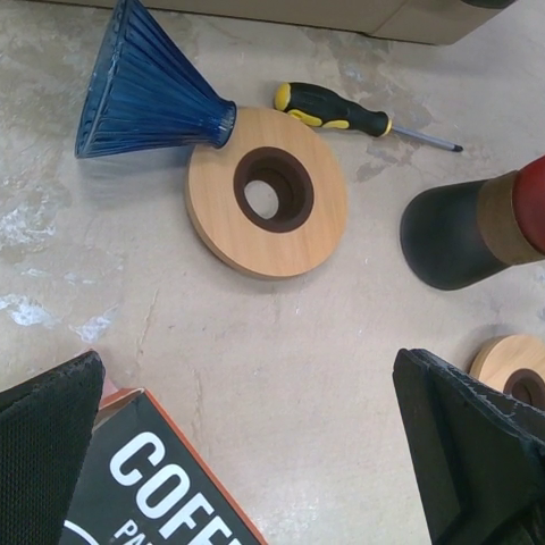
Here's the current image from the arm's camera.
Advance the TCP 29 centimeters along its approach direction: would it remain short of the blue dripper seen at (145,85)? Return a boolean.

false

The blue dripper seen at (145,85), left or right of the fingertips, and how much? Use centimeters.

left: 6 centimeters

